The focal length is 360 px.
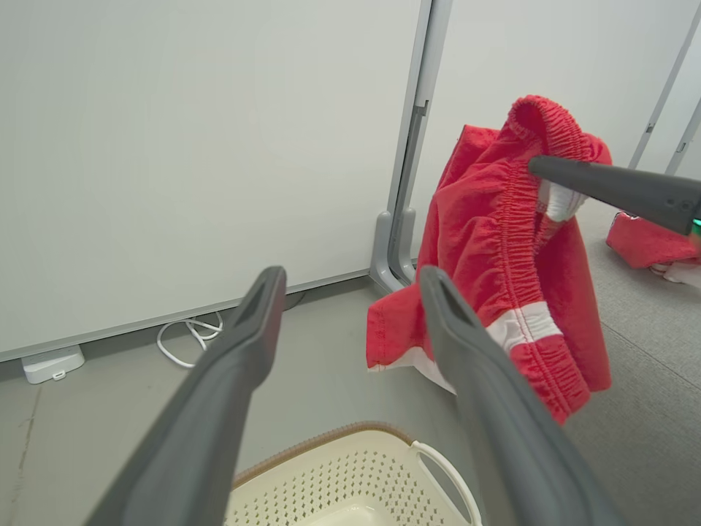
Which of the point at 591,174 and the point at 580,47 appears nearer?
the point at 591,174

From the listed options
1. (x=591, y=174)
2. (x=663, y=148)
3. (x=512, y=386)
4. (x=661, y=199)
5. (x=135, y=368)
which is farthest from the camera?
(x=663, y=148)

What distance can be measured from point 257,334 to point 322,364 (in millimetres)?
708

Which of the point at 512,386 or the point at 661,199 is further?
the point at 661,199

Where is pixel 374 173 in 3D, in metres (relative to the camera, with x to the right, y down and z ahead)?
(0.055, -0.204, 0.804)

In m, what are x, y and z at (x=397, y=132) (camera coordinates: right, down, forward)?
(0.105, -0.290, 0.778)

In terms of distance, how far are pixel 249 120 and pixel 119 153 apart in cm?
21.0

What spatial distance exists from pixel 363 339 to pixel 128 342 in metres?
0.504

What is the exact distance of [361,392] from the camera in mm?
706

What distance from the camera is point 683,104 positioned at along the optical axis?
1.136 m

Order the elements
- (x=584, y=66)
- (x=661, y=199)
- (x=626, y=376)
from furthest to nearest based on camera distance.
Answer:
(x=584, y=66), (x=626, y=376), (x=661, y=199)

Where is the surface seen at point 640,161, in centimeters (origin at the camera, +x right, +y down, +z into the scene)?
(113.5, -39.9, 131.1)

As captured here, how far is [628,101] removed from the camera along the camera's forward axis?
111.7cm

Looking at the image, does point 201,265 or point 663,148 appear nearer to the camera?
point 201,265

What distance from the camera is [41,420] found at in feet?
1.959

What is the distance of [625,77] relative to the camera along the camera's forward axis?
104.8 centimetres

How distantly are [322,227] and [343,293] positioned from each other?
24.0 centimetres

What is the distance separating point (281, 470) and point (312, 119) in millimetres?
576

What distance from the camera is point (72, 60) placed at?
468 millimetres

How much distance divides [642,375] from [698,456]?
0.083 m

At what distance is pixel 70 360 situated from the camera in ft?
2.237

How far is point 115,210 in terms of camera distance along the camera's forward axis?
59.0 centimetres

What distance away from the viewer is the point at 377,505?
511 mm
